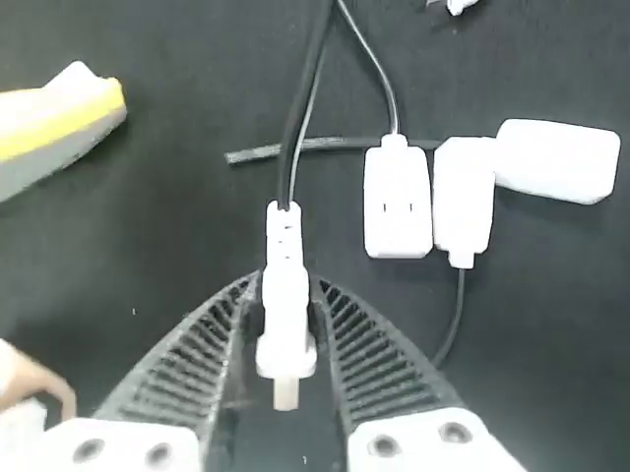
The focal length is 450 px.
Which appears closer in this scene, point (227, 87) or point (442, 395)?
point (442, 395)

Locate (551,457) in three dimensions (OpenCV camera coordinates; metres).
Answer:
(0.110, 0.104, 0.204)

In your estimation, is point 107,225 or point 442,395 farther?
point 107,225

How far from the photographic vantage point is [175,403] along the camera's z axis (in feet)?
0.276

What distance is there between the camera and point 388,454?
7.5 cm

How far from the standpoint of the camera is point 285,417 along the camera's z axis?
0.707 feet

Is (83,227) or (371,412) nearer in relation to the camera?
(371,412)

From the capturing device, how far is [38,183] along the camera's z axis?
24.4 centimetres

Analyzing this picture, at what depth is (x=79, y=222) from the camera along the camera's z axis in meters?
0.239

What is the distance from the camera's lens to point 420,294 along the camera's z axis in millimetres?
219

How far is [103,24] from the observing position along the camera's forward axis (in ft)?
0.833

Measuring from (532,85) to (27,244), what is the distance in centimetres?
27.7

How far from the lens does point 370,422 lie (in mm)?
79

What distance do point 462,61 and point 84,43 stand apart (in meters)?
0.208

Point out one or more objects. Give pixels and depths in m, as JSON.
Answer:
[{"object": "white plug", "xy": [283, 247], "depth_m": 0.136}, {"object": "outlet", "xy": [399, 202], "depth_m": 0.205}]

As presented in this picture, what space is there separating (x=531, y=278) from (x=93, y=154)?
235mm

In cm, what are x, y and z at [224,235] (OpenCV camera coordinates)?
(-4.4, 0.3, 23.2)

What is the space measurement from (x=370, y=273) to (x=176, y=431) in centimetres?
15.7
